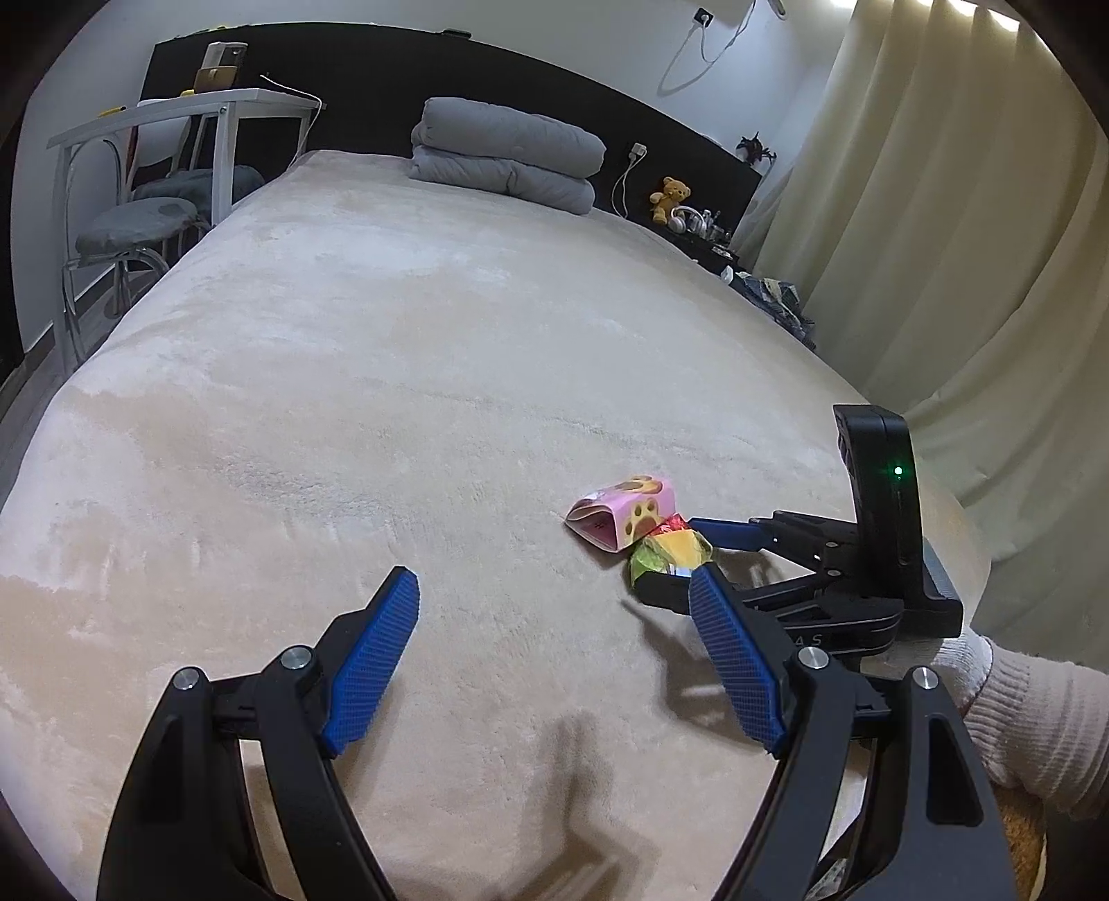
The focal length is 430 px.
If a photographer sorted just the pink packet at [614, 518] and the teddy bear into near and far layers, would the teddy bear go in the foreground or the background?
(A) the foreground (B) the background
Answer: B
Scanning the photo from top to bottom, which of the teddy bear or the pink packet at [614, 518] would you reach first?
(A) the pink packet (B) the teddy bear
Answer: B
